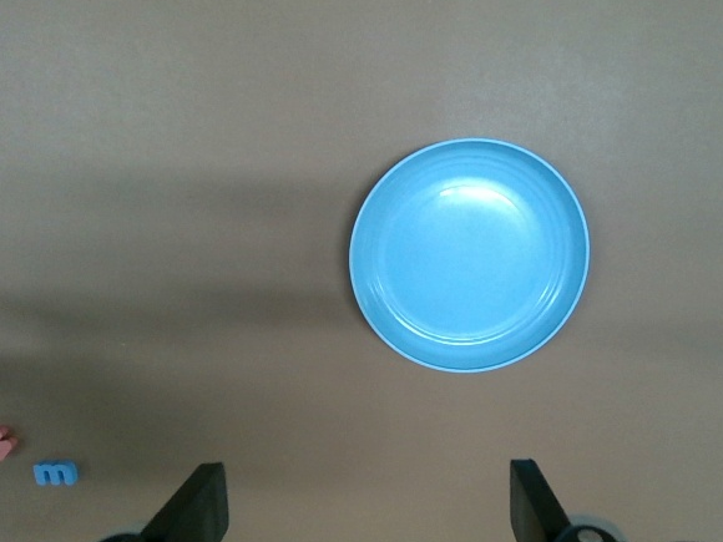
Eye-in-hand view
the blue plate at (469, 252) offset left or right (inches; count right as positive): 2.8
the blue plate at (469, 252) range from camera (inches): 16.3
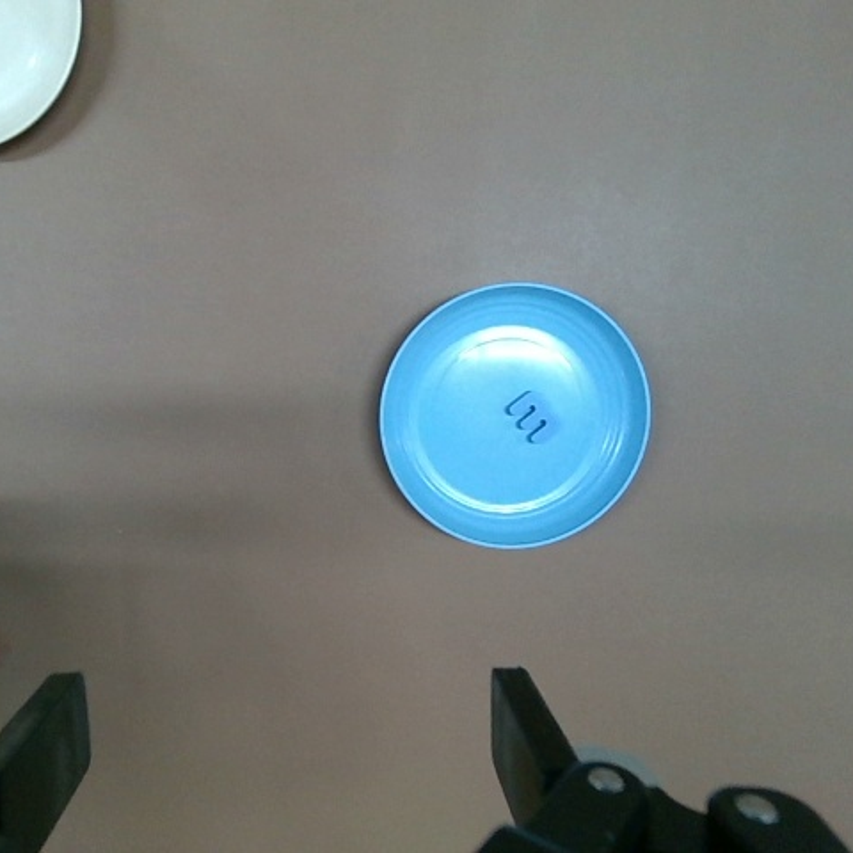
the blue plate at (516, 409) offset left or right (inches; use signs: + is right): 5.9
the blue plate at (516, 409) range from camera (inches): 20.5
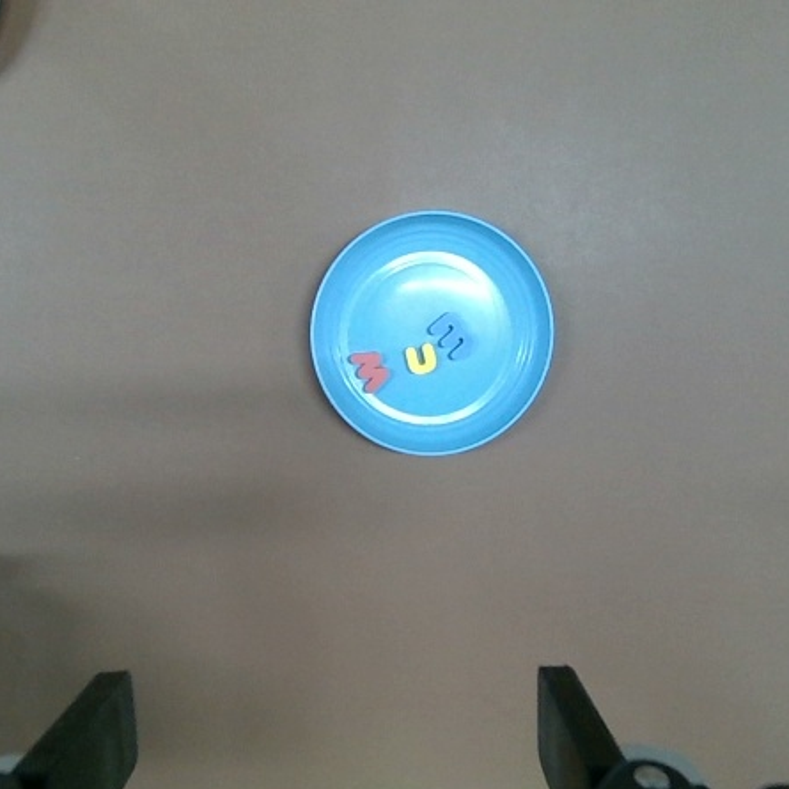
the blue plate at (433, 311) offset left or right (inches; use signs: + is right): 2.2
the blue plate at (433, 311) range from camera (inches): 22.5
